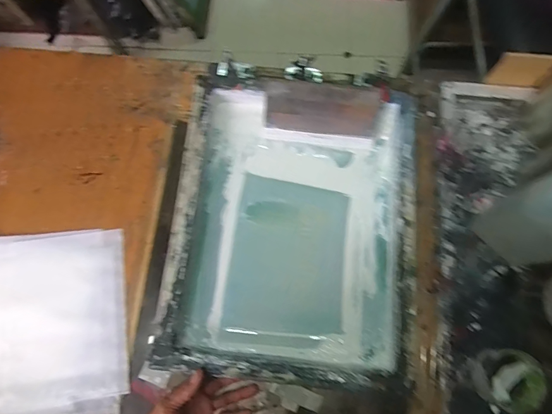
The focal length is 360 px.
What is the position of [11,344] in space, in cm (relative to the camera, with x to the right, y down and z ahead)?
(-39.4, 20.6, 54.7)

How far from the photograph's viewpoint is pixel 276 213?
57.8 centimetres

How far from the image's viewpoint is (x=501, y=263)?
0.556 metres

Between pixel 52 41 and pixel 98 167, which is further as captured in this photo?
pixel 52 41

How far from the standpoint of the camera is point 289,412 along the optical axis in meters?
0.512

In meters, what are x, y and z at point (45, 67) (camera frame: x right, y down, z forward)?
(-0.408, -0.246, 0.690)

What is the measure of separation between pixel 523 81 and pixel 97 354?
32.24 inches

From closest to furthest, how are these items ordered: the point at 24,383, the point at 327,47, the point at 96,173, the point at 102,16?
the point at 24,383 → the point at 96,173 → the point at 102,16 → the point at 327,47

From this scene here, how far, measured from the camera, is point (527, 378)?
493 mm

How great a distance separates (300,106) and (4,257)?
0.516 metres

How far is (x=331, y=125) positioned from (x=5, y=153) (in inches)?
21.40

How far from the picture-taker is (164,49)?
5.767ft

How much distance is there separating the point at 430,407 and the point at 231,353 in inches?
11.67

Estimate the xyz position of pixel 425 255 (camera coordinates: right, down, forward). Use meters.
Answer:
(0.241, 0.078, 0.570)

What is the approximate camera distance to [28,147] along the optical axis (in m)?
0.642

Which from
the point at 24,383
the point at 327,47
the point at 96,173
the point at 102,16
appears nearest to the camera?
the point at 24,383

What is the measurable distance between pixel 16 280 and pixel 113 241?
15.3 centimetres

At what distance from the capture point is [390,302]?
522mm

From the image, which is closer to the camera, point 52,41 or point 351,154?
point 351,154

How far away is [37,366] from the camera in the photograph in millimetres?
534

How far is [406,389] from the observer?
1.466 ft

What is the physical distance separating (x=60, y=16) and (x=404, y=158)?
5.551 feet

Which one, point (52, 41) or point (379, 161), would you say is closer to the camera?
point (379, 161)
